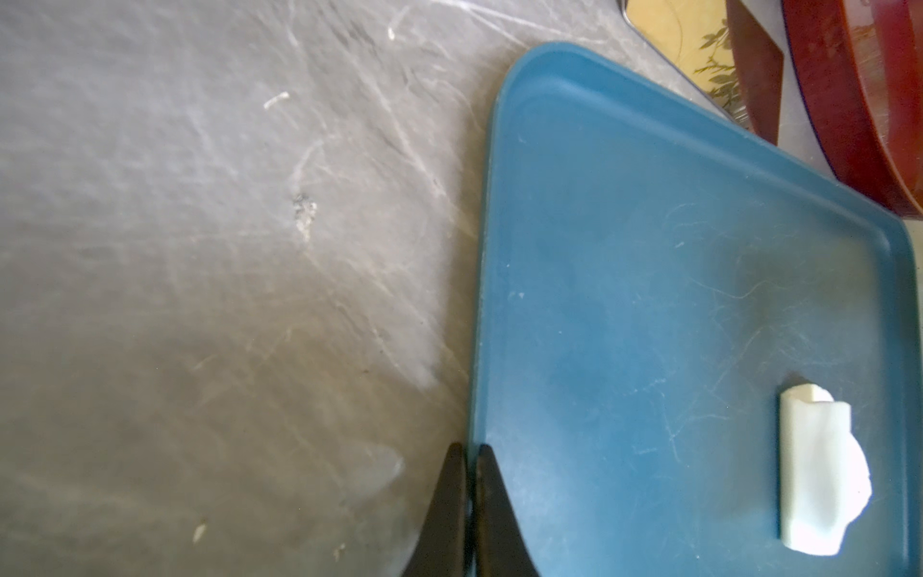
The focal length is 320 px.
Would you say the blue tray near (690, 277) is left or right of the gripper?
right

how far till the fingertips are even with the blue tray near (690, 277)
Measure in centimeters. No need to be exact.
7

